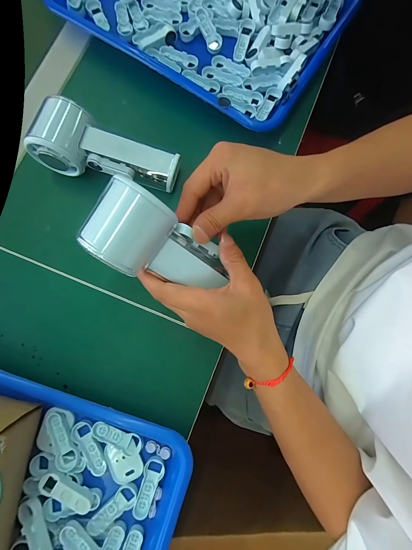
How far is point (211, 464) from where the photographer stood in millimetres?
523

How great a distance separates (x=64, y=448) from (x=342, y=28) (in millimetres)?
549

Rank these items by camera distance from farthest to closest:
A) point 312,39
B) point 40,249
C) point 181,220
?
point 312,39 → point 40,249 → point 181,220

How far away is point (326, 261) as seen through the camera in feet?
1.215

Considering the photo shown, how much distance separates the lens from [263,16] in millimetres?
328

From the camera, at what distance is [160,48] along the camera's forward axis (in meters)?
0.327

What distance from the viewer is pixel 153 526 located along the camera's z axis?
9.65 inches

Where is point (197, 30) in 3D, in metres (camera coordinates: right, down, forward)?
(-0.011, -0.304, 0.334)

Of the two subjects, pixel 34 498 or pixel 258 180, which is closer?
pixel 258 180

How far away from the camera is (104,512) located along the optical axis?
245 millimetres

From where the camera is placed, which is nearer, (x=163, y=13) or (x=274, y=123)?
(x=274, y=123)

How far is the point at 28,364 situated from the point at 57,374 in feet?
0.099

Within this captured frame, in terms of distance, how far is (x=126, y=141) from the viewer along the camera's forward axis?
0.940ft

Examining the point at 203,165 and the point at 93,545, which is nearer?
the point at 203,165

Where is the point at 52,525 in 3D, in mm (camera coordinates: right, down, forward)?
(-136, 223, 240)

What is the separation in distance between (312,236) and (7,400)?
16.35 inches

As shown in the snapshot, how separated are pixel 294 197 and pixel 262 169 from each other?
0.035 m

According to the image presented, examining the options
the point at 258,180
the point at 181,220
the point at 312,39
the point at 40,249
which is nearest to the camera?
the point at 258,180

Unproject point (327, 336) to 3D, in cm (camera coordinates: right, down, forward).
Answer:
(14.7, 7.5, 32.5)

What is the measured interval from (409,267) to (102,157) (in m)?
0.310

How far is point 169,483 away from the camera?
0.829 feet

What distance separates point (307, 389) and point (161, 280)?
179 millimetres

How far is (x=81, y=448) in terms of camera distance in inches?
9.92
